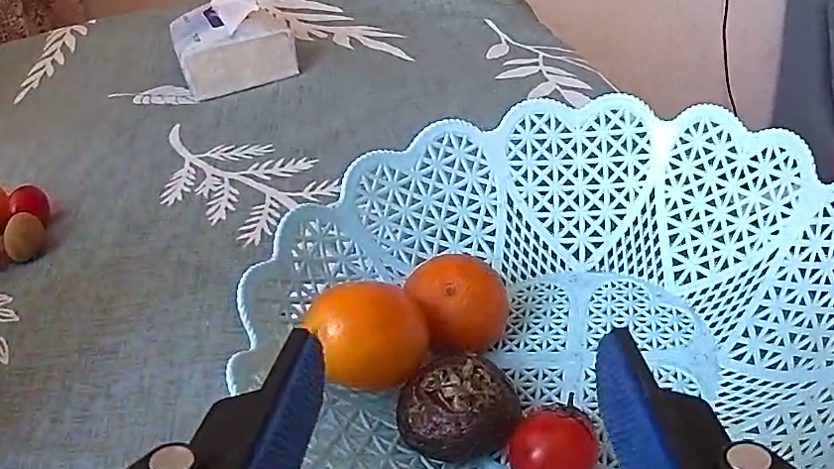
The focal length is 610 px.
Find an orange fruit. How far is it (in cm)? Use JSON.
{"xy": [370, 329], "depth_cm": 18.4}
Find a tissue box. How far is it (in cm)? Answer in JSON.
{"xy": [260, 52], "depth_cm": 46.5}
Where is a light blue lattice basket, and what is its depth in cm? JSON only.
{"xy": [756, 281], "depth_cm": 21.1}
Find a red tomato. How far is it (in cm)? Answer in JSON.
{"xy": [551, 450], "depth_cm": 16.2}
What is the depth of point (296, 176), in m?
0.355
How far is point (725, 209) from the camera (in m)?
0.235
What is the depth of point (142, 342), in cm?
23.8
